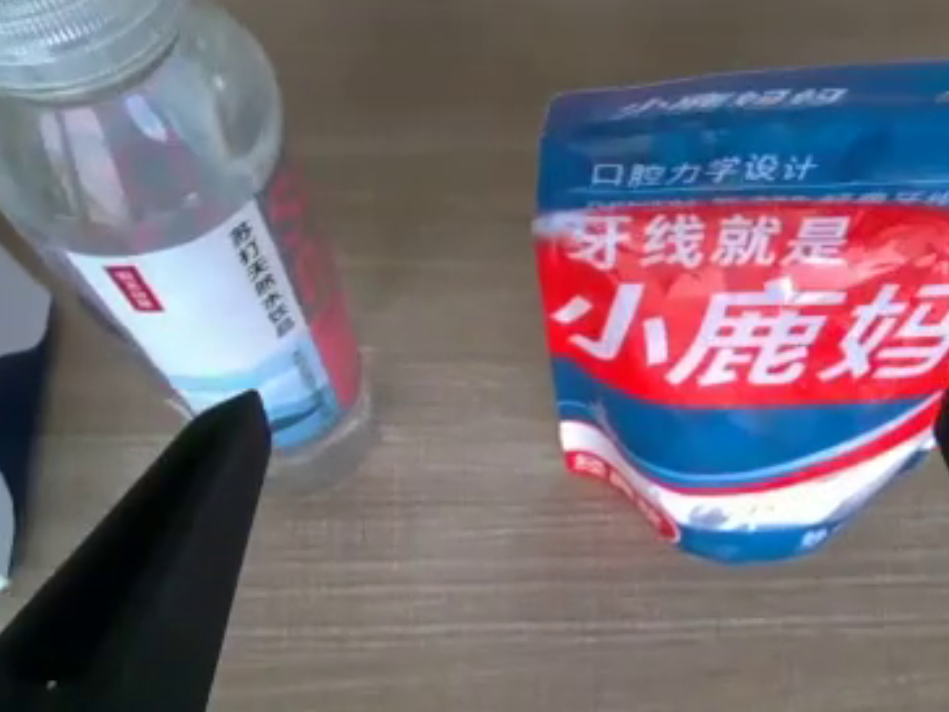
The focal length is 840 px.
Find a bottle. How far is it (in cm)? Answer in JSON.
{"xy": [121, 92], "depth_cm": 14.3}
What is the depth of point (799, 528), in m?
0.288
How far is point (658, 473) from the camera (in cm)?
26.5
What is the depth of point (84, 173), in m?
0.151
